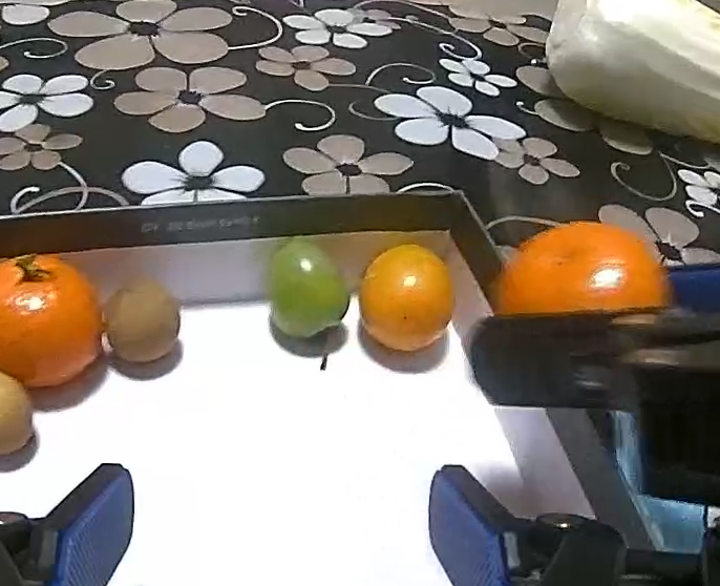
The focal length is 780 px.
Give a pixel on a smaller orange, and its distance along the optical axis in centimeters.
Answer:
(406,299), 25.3 centimeters

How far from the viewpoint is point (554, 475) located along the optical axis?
22.5 cm

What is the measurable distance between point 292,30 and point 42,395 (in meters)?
0.304

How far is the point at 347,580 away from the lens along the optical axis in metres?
0.204

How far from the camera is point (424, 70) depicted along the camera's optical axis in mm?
443

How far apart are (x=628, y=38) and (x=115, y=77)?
0.273 meters

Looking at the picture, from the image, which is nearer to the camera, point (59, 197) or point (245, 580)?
point (245, 580)

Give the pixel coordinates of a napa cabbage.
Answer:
[695,71]

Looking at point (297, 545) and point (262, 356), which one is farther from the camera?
point (262, 356)

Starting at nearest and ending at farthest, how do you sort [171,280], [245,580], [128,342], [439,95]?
[245,580], [128,342], [171,280], [439,95]

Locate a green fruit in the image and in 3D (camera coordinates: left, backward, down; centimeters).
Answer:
(309, 289), at (1.6, -25.2, -0.1)

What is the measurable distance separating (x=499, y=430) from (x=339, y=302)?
0.067 meters

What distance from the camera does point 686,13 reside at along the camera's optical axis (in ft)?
1.304

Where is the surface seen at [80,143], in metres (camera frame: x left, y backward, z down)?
(0.127, -0.339, -0.069)

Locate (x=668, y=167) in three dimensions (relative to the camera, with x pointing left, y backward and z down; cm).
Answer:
(-17.4, -41.3, -7.0)

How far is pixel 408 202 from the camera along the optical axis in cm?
27.0

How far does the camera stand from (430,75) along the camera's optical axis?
1.448ft

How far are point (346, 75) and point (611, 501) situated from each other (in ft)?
0.968

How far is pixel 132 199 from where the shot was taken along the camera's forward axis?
31.4 centimetres

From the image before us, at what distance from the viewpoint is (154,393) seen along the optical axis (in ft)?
0.783
